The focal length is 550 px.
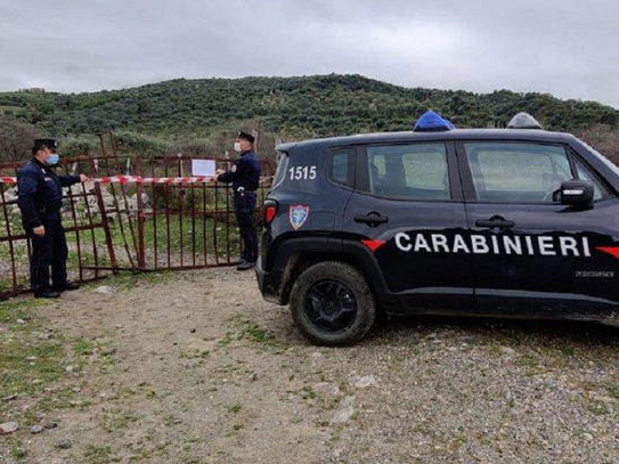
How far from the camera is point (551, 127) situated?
24.8m

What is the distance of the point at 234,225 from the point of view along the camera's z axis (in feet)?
34.8

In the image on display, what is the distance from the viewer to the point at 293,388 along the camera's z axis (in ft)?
12.8

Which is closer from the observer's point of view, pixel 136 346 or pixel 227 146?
pixel 136 346

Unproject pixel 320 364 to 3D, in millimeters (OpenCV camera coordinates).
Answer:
(83, 1011, 4239)

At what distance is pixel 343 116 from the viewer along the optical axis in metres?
33.6

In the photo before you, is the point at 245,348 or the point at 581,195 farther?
the point at 245,348

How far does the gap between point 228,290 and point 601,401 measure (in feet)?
14.4

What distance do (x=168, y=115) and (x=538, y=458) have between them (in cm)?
3857

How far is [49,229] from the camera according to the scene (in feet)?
21.2

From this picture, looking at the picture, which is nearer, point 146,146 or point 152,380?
point 152,380

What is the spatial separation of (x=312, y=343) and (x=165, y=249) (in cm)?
539

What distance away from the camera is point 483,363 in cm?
396

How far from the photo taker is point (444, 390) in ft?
12.1

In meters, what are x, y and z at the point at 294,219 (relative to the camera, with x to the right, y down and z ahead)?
(-0.13, -0.10, 4.55)

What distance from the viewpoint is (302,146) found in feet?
15.6

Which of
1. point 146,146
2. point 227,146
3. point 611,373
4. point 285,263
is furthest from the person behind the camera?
point 146,146

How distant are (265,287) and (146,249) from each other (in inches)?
203

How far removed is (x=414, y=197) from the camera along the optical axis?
4.32m

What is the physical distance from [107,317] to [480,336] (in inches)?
151

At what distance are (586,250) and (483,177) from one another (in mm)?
862

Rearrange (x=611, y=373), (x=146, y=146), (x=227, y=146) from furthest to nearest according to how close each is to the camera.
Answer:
1. (x=146, y=146)
2. (x=227, y=146)
3. (x=611, y=373)

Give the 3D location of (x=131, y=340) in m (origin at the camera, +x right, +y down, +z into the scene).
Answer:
(-1.68, 1.02, 5.13)
